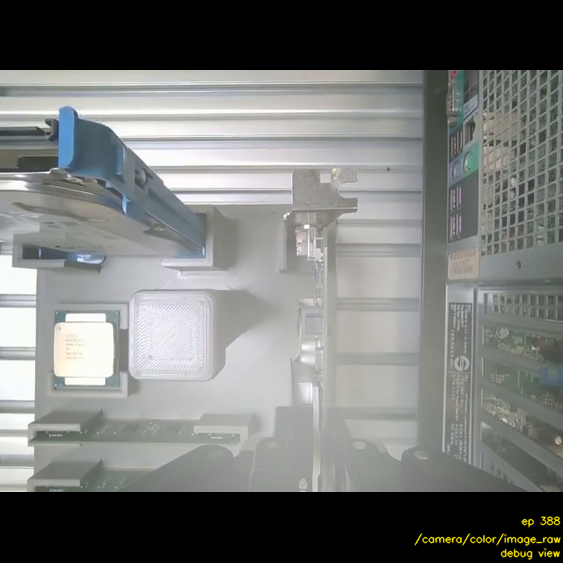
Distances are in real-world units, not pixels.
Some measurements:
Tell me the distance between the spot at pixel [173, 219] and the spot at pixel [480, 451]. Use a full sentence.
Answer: The direct distance between the spot at pixel [173, 219] and the spot at pixel [480, 451] works out to 9.2 inches.
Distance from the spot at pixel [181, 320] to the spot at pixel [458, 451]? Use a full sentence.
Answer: In the real scene, the spot at pixel [458, 451] and the spot at pixel [181, 320] are separated by 8.5 inches, point to point.
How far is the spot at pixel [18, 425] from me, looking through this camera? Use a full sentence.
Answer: Judging by eye, the spot at pixel [18, 425] is 10.1 inches from the camera.
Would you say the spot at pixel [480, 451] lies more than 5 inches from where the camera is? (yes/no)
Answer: Yes
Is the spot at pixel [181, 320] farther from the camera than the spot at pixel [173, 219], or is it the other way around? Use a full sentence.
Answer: Comparing how far the spot at pixel [181, 320] and the spot at pixel [173, 219] are from the camera, the farther is the spot at pixel [173, 219].
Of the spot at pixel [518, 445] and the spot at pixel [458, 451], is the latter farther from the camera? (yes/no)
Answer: Yes
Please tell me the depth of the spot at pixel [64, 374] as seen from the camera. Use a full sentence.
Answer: In this image, the depth of the spot at pixel [64, 374] is roughly 9.2 inches.
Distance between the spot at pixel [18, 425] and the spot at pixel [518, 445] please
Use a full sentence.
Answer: The spot at pixel [518, 445] lies at a distance from the spot at pixel [18, 425] of about 13.2 inches.
